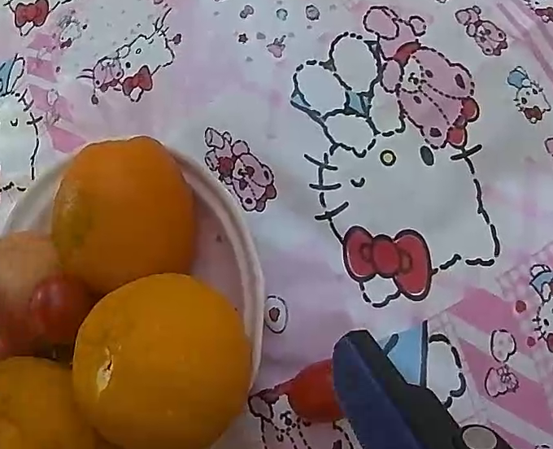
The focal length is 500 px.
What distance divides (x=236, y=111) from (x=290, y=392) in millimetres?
149

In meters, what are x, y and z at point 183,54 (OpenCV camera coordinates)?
(-0.054, -0.104, 0.289)

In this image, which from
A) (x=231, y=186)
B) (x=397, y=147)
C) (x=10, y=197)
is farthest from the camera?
(x=10, y=197)

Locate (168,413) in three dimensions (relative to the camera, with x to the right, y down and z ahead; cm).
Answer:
(-3.8, 7.3, 17.9)

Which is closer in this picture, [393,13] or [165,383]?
[165,383]

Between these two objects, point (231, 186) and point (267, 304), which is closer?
point (267, 304)

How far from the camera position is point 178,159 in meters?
0.256

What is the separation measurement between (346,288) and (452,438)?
0.508ft

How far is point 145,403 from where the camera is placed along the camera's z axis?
0.581ft

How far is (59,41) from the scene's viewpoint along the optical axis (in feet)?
1.127

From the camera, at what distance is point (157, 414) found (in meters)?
0.178

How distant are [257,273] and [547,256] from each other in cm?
13.2

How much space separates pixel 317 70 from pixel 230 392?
166mm

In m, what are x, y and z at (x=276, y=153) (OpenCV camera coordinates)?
(0.001, -0.037, 0.259)

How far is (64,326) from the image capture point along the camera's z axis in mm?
214

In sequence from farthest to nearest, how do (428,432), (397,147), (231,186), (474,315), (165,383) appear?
(231,186), (397,147), (474,315), (165,383), (428,432)

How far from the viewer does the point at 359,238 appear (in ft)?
0.785

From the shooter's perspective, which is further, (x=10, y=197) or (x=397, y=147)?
(x=10, y=197)

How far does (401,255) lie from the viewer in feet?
0.750

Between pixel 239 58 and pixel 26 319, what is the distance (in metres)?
0.184

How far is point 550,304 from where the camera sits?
18.9 cm

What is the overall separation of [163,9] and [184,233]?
16.2cm

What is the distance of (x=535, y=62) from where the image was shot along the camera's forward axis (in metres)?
0.202
